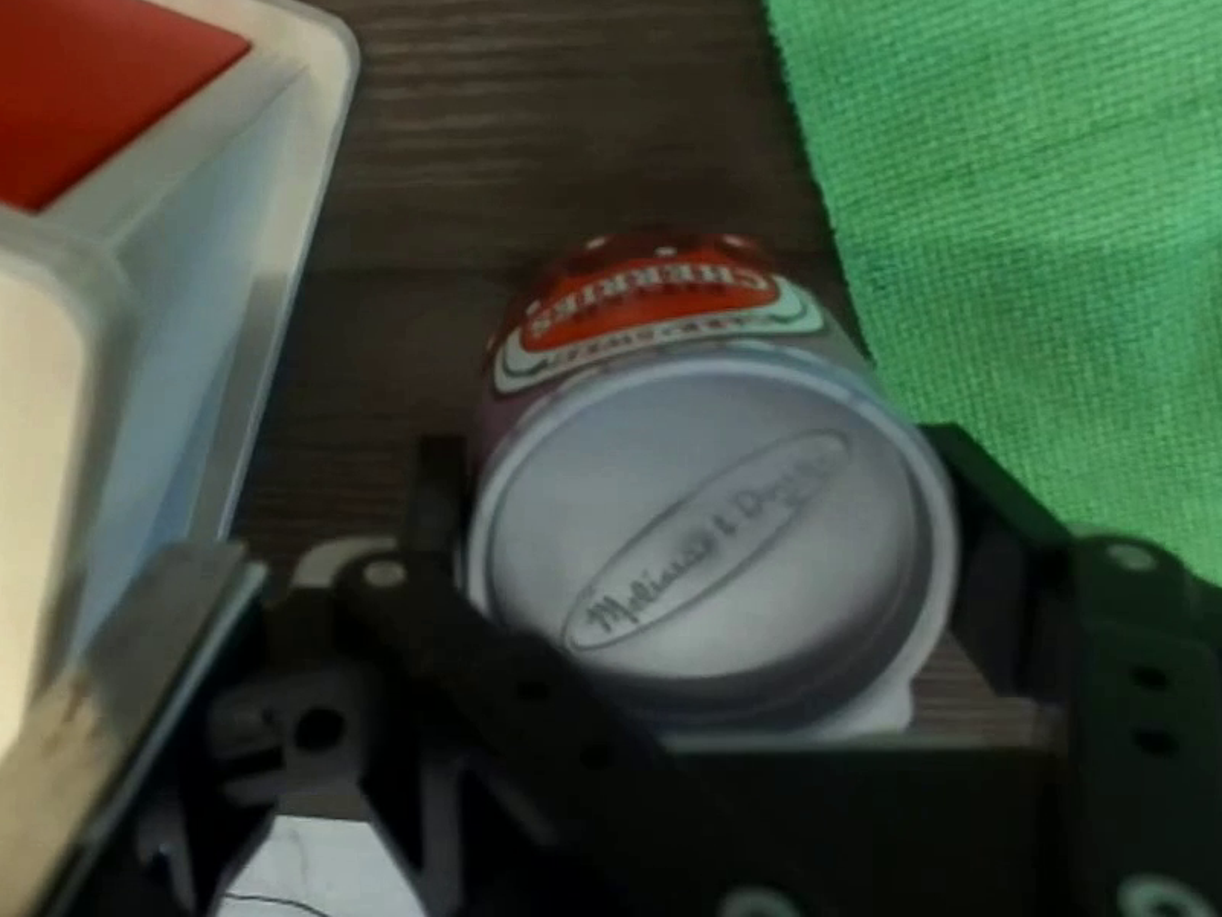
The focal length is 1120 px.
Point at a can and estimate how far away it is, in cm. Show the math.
Pixel: (713, 537)
Endpoints: (472, 458), (952, 510)
Size in pixels = sqrt((952 - 472)**2 + (510 - 458)**2) = 483 px
True size ~ 6.0 cm
Distance = focal length * true size / size in pixels = 1120 * 6.0 / 483 = 13.9 cm
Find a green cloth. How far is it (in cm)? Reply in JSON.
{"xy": [1126, 22], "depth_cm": 16.6}
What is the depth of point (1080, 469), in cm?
20.4
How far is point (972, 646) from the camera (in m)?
0.143
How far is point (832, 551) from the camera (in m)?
0.141
